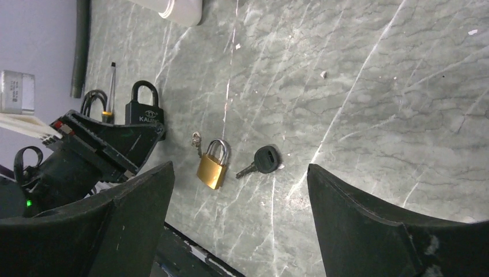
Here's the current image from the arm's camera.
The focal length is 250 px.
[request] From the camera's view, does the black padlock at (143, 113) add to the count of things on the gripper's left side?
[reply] yes
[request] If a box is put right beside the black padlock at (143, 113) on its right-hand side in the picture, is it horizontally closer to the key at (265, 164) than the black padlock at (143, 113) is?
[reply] yes
